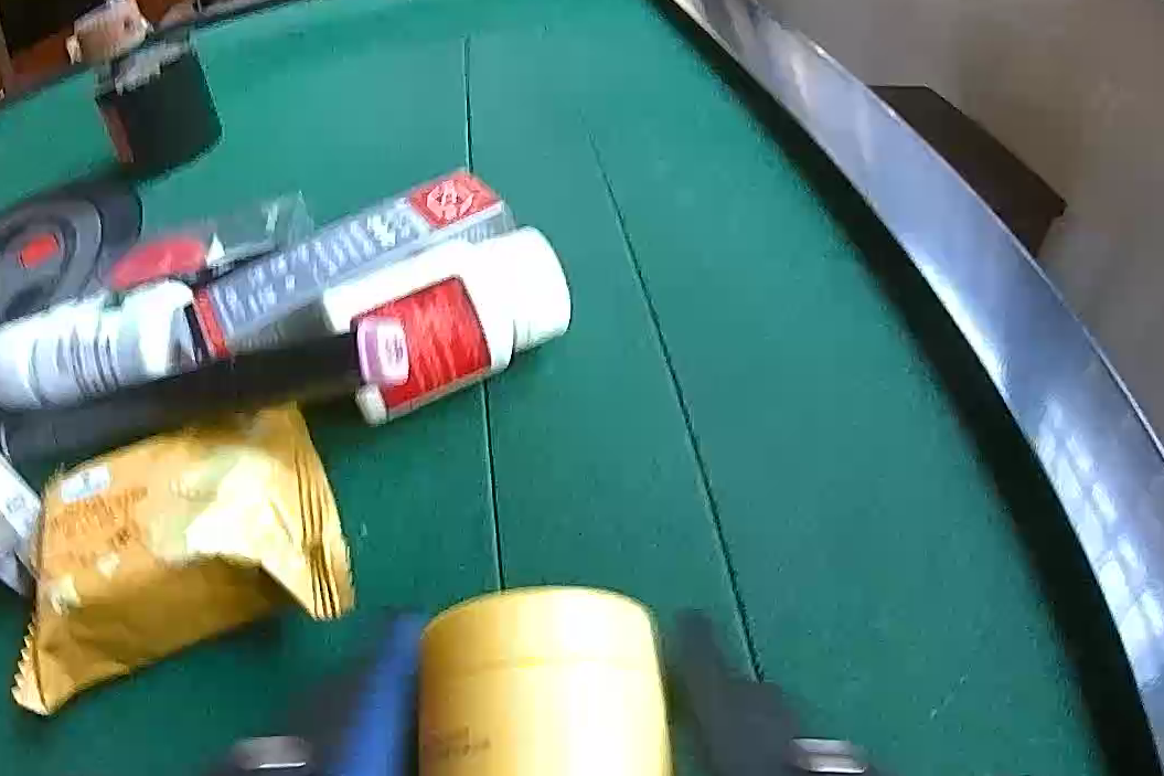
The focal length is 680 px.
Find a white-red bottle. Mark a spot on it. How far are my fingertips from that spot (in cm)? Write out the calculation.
Where the fingertips would meet: at (547, 634), depth ≈ 12.9 cm
White-red bottle: at (445, 316), depth ≈ 15.4 cm
Ahead = object depth - fingertip depth = 15.4 - 12.9 = 2.5 cm
Right of the fingertips ≈ -2.3 cm
Down from the fingertips ≈ -6.7 cm
Total distance = √(ahead² + right² + down²) = √(2.5² + (-2.3)² + (-6.7)²) = 7.5 cm
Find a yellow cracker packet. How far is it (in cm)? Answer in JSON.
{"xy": [175, 540], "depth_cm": 12.4}
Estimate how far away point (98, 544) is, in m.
0.124
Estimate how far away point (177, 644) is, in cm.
13.4
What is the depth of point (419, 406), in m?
0.178
